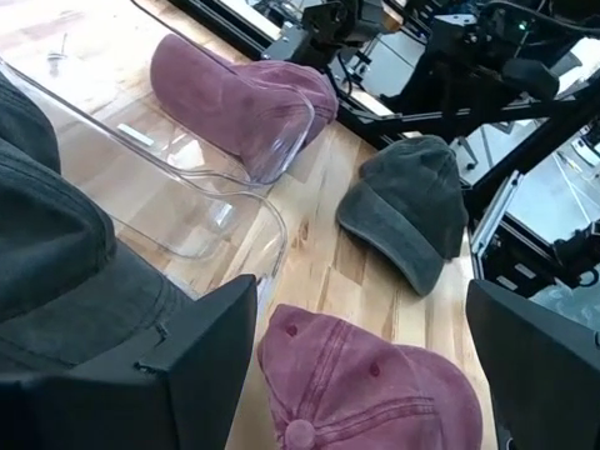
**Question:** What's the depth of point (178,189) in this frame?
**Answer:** 38.1 centimetres

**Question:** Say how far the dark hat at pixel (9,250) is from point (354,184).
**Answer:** 46.6 centimetres

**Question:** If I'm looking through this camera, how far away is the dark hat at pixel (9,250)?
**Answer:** 18.8 centimetres

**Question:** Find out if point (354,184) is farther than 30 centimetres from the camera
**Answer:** Yes

